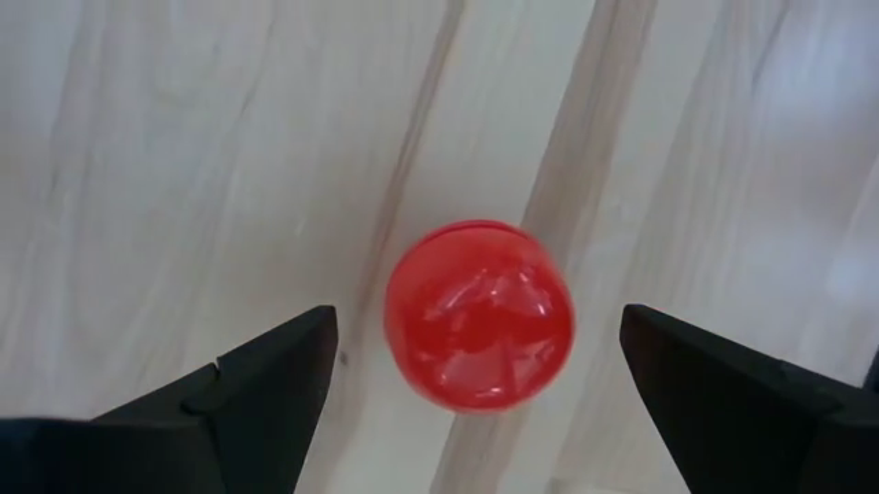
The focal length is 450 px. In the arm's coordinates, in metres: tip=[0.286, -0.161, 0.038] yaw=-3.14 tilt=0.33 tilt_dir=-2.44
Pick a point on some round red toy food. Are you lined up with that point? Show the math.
Round red toy food: at (477, 301)
Going straight down, the gripper lands at: (480, 325)
Offset right in the image ≈ 0.000 m
Offset up in the image ≈ 0.006 m
Image right, in the arm's axes = (cos(yaw), sin(yaw)) = (cos(-3.14), sin(-3.14)) = (-1.000, -0.002)
Image up, in the arm's axes = (-sin(yaw), cos(yaw)) = (0.002, -1.000)
Move = offset right * image right + offset up * image up = 0.000 * (-1.000, -0.002) + 0.006 * (0.002, -1.000) = (0.000, -0.006) m
Goal = tip + move = (0.286, -0.161) + (0.000, -0.006) = (0.286, -0.167) m
Length of the move = sqrt(0.000^2 + (-0.006)^2) = 0.006 m
Lined up (within 0.02 m)? 0.006 < 0.02, so yes
